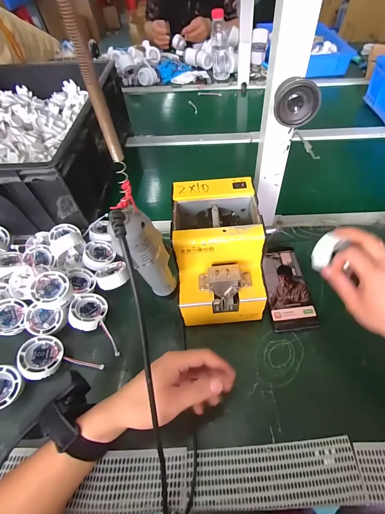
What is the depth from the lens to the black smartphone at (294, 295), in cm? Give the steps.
Opposite edges: (281, 248), (298, 330)
Actual size parallel to the image plane ≈ 14.3 cm
Apparent size = sqrt((298 - 281)^2 + (330 - 248)^2) = 84 px
Focal length ≈ 270 px
Depth = focal length * actual size / apparent size = 270 * 14.3 / 84 = 46.0 cm
